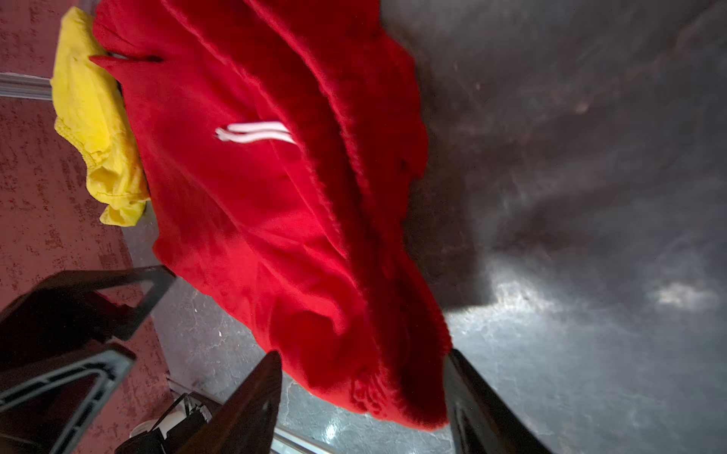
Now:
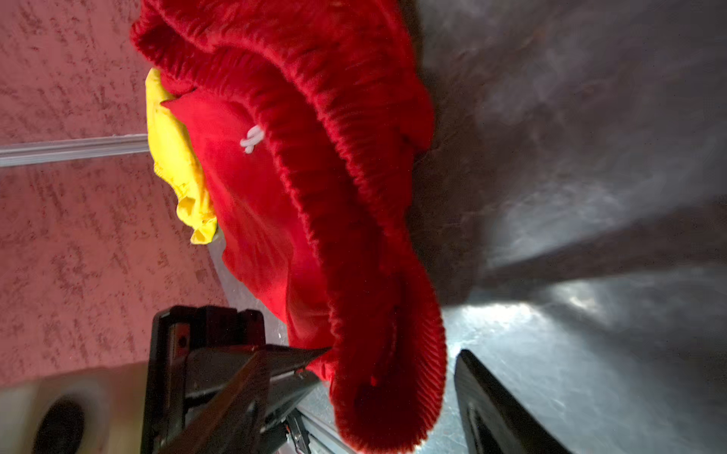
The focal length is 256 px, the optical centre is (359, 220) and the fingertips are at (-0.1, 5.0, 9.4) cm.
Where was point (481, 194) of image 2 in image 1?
[461, 235]
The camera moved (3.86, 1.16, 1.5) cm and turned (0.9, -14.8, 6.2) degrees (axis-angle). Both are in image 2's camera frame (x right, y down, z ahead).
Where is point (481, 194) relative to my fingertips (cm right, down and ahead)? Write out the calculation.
In image 1: (461, 235)
Lens distortion: small
Corrected for the turn = (461, 235) rotated by (-0.9, 14.8, -6.2) degrees = (550, 225)
Parallax in x = 550 − 481 = 69 px
Pixels from centre = 550 − 359 = 191 px
Depth = (focal length × move right − pixels from centre × move ahead) / parallax = (256 × 3.86 − 191 × 1.5) / 69 = (988.16 − 286.5) / 69 = 701.66 / 69 = 10.2 cm
Right of the camera = (x − centre x) × depth / focal length = (481 − 359) × 10.2 / 256 = 4.9 cm
Down from the camera = (y − centre y) × depth / focal length = (194 − 220) × 10.2 / 256 = -1.0 cm
From the fingertips = (right, down, depth) − fingertips = (4.9, -1.0, 10.2) − (-0.1, 5.0, 9.4) = (5.0, -6.0, 0.8) cm
Would the fingertips close on that exact spot? no
